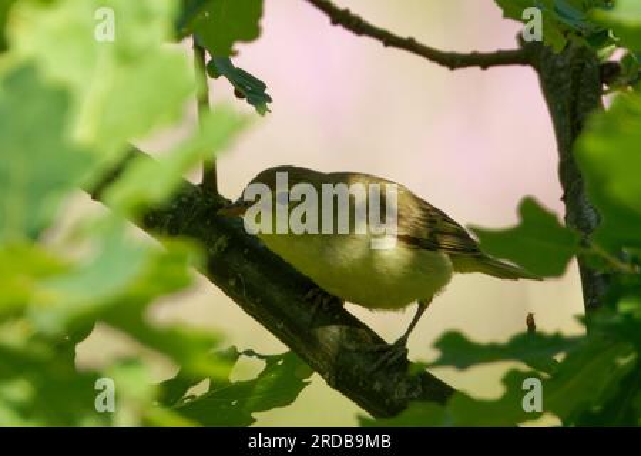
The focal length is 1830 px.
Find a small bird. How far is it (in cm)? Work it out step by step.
Position in the image: (355, 248)
Edges: (238, 200), (537, 277)
Size in the image = √((537 - 238)² + (277 - 200)²) = 309 px
Physical size ≈ 11.6 cm
Distance from the camera = focal length · physical size / size in the image = 1830 · 11.6 / 309 = 68.7 cm
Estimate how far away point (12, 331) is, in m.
0.271
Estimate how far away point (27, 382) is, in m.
0.272
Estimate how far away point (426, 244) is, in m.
0.721
